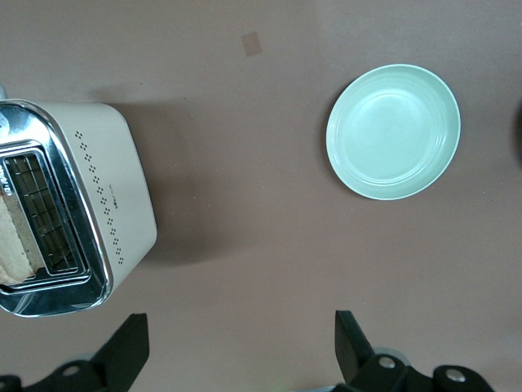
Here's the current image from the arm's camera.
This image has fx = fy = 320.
Input: Not the length, the width: how wide is the pale mint-green plate?
A. 20.1 centimetres B. 9.4 centimetres
Output: A
Input: Which one is closer up, the toaster or the pale mint-green plate?
A. the pale mint-green plate B. the toaster
Output: B
